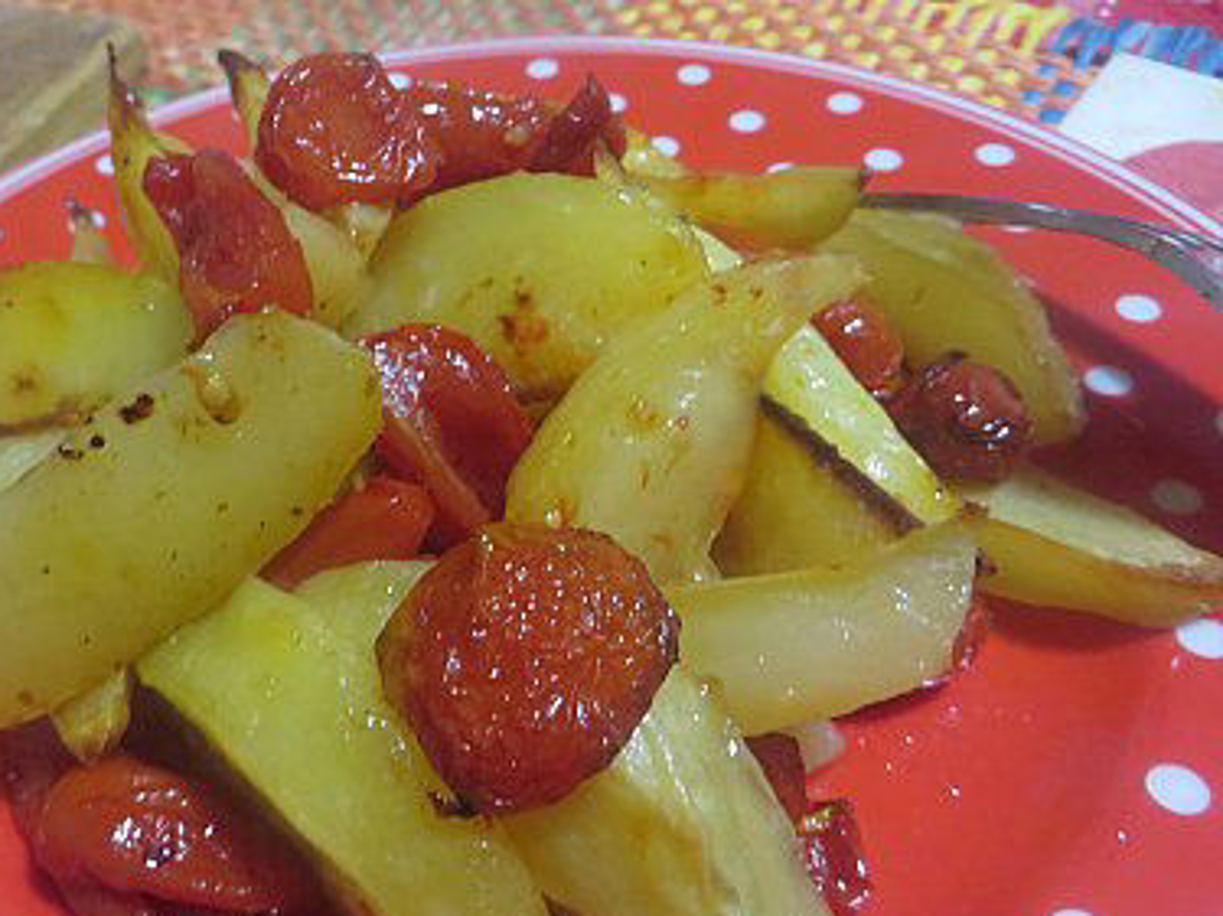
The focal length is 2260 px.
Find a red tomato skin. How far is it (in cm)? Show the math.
Pixel: (226, 239)
Edges: (167, 158), (288, 311)
Apparent size = sqrt((288 - 167)^2 + (311 - 158)^2) = 195 px
Physical size: about 2.3 cm
Distance from the camera = focal length * physical size / apparent size = 2260 * 2.3 / 195 = 26.7 cm
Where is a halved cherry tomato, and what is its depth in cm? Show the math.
Pixel: (526, 660)
Edges: (425, 751), (637, 559)
Apparent size = sqrt((637 - 425)^2 + (751 - 559)^2) = 286 px
Physical size: about 2.9 cm
Distance from the camera = focal length * physical size / apparent size = 2260 * 2.9 / 286 = 22.9 cm
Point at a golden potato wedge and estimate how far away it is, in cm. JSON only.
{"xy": [109, 536], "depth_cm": 24.4}
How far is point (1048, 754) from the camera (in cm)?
27.1
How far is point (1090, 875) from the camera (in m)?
0.253
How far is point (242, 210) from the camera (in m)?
0.270
